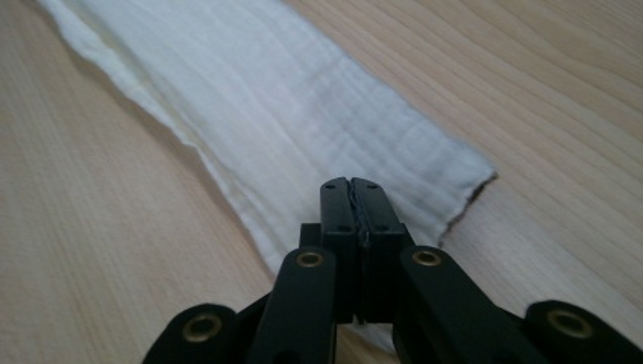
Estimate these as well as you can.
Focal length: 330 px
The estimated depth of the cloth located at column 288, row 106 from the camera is 0.139 m.
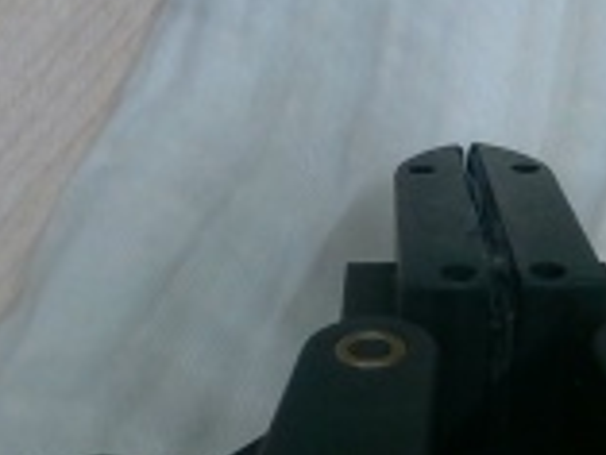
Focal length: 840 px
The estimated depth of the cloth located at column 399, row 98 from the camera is 0.118 m.
